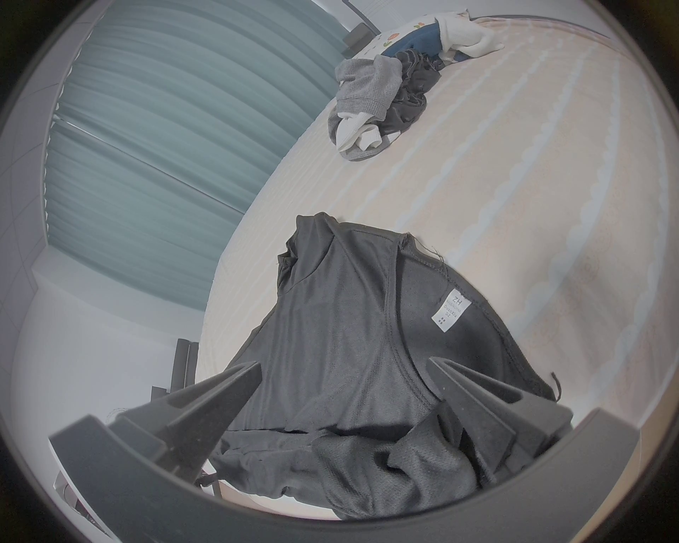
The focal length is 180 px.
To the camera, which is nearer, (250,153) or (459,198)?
(459,198)

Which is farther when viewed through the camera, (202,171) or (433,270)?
(202,171)

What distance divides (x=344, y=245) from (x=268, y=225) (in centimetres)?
47.0

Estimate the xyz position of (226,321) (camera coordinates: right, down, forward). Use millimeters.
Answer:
(-416, 181, 597)

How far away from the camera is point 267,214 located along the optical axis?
0.68m

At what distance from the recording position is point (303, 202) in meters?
0.43

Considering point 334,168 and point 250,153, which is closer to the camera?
point 334,168

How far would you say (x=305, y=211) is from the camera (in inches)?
15.80

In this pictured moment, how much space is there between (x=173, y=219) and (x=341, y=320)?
1.98m

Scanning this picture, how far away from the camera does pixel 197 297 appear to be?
2036mm

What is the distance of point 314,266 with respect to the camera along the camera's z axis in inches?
10.61

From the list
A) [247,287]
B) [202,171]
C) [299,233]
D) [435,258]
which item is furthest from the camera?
[202,171]

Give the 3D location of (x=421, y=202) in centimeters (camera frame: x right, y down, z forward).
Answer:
(9.3, -7.8, 18.8)

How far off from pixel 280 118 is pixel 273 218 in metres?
1.14

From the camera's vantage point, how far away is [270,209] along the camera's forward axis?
0.67m

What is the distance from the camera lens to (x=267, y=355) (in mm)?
283

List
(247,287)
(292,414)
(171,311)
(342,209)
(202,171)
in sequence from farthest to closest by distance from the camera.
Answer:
1. (171,311)
2. (202,171)
3. (247,287)
4. (342,209)
5. (292,414)

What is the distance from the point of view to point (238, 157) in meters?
1.20

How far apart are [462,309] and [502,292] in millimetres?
33

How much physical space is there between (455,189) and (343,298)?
171 mm

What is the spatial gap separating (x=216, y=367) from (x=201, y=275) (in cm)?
178.4

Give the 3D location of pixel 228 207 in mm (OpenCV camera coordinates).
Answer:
(-997, -577, 1444)

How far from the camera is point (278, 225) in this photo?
1.679 ft
